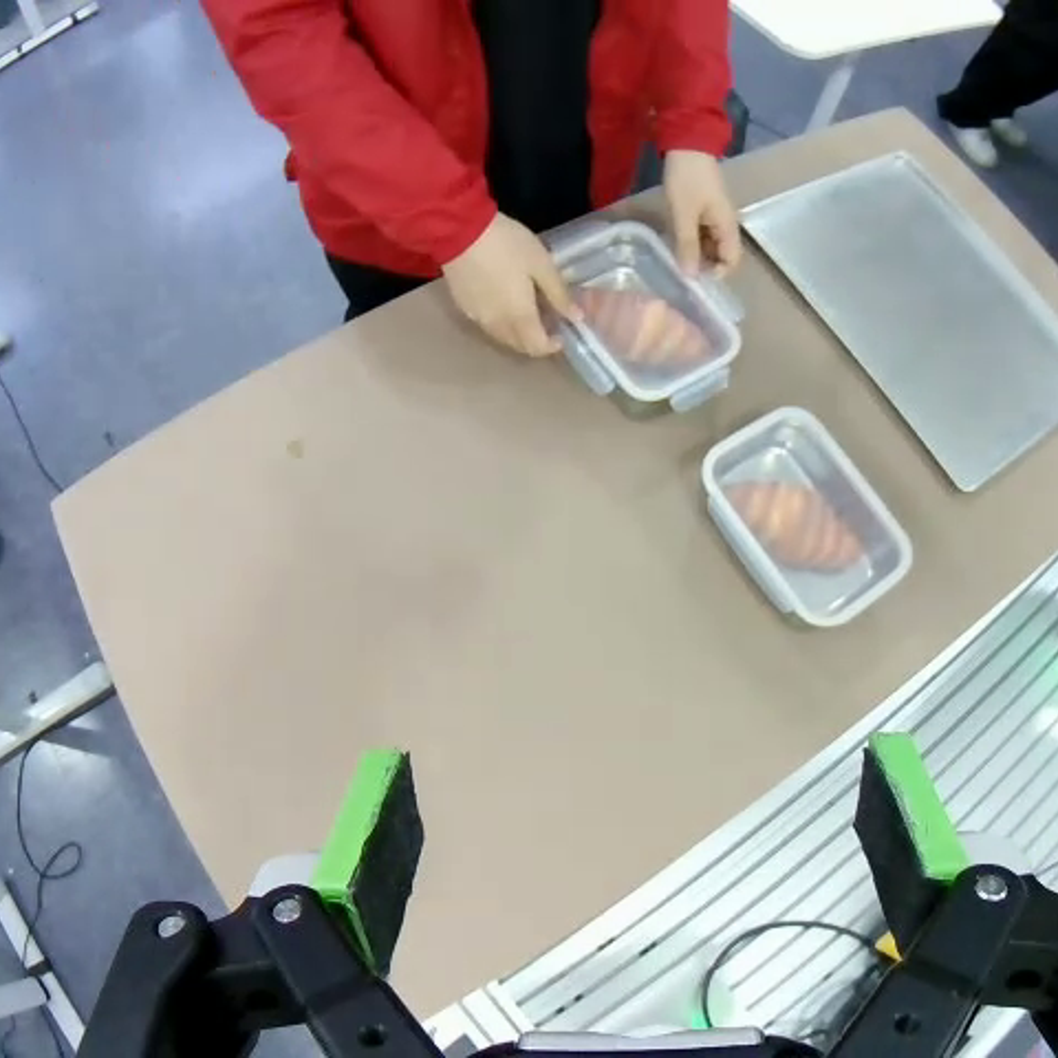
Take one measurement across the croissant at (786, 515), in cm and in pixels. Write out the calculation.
Real size ≈ 11.1 cm
Edge pixels: (759, 484), (836, 572)
Size in the image = sqrt((836 - 759)^2 + (572 - 484)^2) = 117 px
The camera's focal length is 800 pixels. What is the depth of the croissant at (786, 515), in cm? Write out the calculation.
Distance = focal length * real size / size in the image = 800 * 11.1 / 117 = 75.9 cm
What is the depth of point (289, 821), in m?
0.597
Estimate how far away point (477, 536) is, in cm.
70.2
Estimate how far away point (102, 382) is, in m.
1.577
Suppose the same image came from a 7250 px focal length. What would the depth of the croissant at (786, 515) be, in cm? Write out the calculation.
Distance = focal length * real size / size in the image = 7250 * 11.1 / 117 = 687.8 cm
